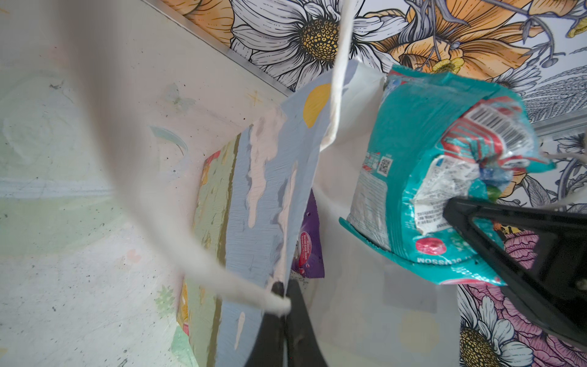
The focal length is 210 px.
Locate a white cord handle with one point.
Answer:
[204, 254]

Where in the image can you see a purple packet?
[309,245]

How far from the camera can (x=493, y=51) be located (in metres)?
0.38

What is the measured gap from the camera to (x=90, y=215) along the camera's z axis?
0.24 meters

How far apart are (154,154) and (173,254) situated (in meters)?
0.13

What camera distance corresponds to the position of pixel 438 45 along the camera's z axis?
14.97 inches

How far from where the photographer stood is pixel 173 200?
0.958 feet

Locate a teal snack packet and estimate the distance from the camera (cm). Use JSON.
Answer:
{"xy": [428, 178], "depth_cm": 13.6}

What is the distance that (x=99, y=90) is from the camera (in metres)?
0.27

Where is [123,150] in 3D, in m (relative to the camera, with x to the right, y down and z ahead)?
(-0.213, -0.033, 0.270)

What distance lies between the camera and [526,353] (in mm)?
469

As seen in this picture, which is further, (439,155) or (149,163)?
(149,163)

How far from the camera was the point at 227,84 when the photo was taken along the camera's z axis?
38.8 cm

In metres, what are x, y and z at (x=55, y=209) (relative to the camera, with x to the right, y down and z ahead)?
(-0.247, 0.033, 0.221)

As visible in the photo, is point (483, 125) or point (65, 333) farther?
point (65, 333)

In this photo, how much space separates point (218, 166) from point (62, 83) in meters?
0.21

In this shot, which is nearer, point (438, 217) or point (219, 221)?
point (438, 217)

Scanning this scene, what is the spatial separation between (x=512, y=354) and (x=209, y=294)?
0.73 metres

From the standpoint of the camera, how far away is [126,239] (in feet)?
0.83

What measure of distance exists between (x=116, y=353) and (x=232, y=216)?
0.21 meters
